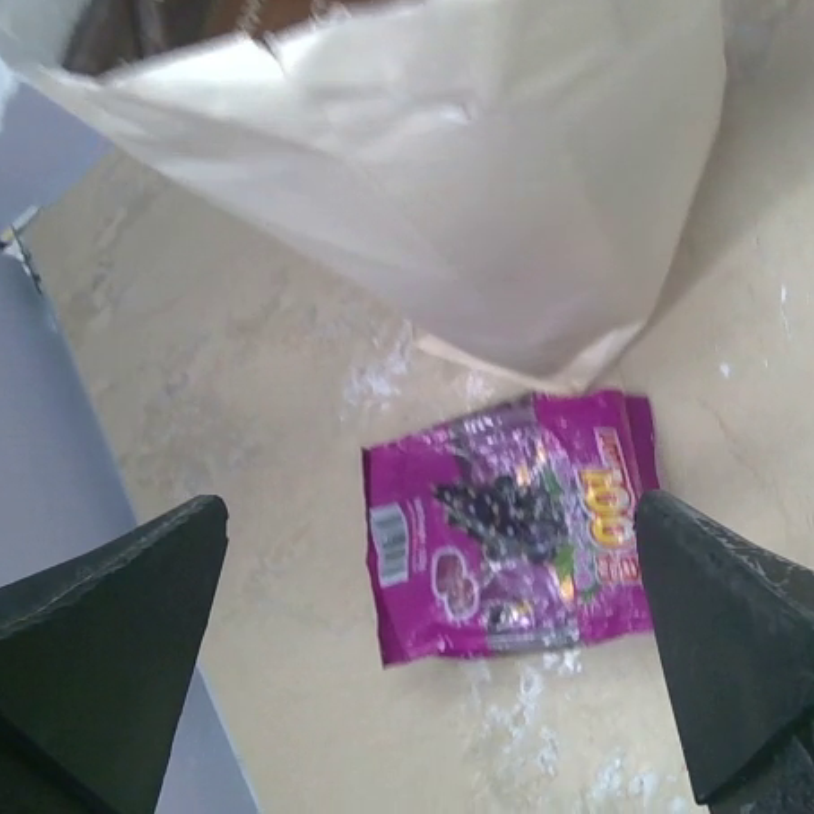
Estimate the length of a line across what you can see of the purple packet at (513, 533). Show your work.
Real span ≈ 13.2 cm
Opposite edges: (502, 403), (524, 649)
Span in the image = sqrt((524 - 502)^2 + (649 - 403)^2) = 247 px
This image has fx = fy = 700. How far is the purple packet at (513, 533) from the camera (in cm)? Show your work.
Depth = focal length * real span / span in the image = 700 * 13.2 / 247 = 37.4 cm
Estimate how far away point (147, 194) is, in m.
0.593
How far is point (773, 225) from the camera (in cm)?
41.2
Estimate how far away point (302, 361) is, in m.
0.509
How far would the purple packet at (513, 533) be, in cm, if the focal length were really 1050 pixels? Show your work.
Depth = focal length * real span / span in the image = 1050 * 13.2 / 247 = 56.1 cm
